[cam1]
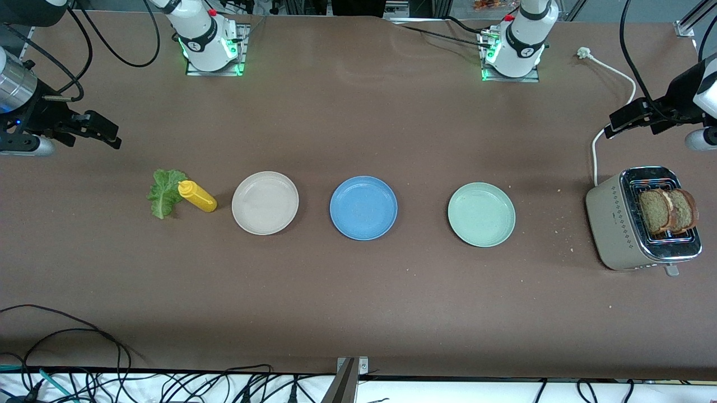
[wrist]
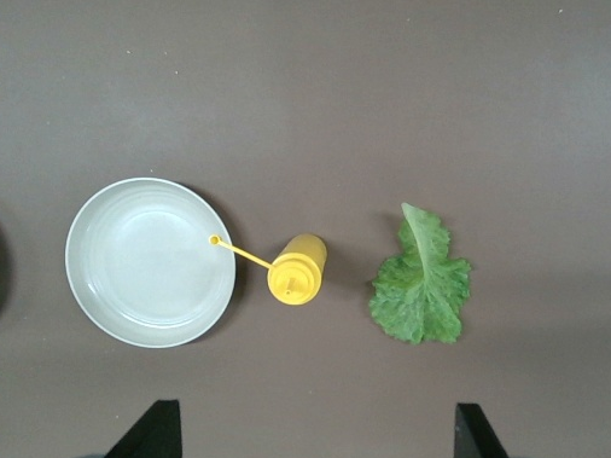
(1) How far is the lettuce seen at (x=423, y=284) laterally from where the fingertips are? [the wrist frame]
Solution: 94mm to the right
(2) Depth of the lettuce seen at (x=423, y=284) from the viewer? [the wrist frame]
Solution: ~530mm
